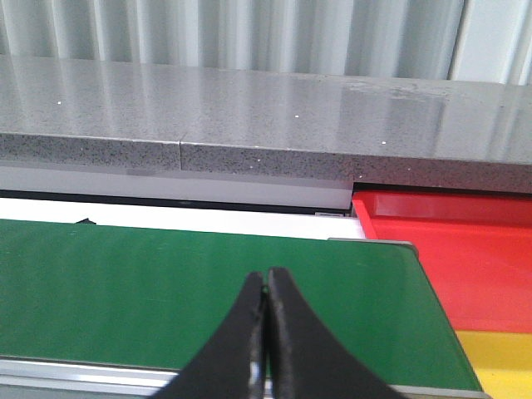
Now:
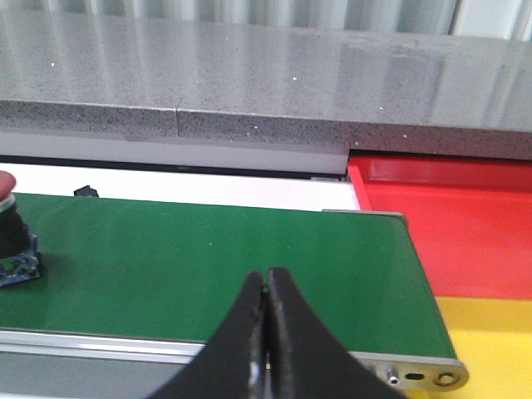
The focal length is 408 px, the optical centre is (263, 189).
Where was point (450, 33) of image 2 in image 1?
[448, 79]
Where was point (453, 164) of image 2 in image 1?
[459, 198]
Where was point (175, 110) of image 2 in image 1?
[179, 144]
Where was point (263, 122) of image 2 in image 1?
[267, 155]
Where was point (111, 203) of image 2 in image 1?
[108, 230]
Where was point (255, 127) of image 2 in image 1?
[258, 160]
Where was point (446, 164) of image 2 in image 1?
[453, 198]
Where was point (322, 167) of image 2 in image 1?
[325, 201]
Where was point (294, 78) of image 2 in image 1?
[296, 116]
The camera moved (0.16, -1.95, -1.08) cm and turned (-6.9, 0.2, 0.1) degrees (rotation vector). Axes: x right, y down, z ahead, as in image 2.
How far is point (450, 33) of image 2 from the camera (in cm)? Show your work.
Same point in image 1: (448, 79)
Lens distortion: small
Without the rotation = (448, 79) rotated by (6.9, -0.2, -0.1) degrees = (454, 24)
Shift in y = 24 - 33 = -9 px, too small to triangulate
Estimated depth: about 100.9 cm
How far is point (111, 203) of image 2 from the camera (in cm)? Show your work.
Same point in image 1: (108, 230)
Lens distortion: small
Without the rotation = (108, 230) rotated by (6.9, -0.2, -0.1) degrees = (107, 181)
Shift in y = 181 - 203 = -22 px
Pixels from centre = 181 - 189 = -8 px
Depth = (focal length * move down - pixels from centre * move ahead) / shift = (408 * (-1.95) - (-8) * (-1.08)) / (-22) = (-795.6 - 8.64) / (-22) = -804.24 / (-22) = 36.6 cm
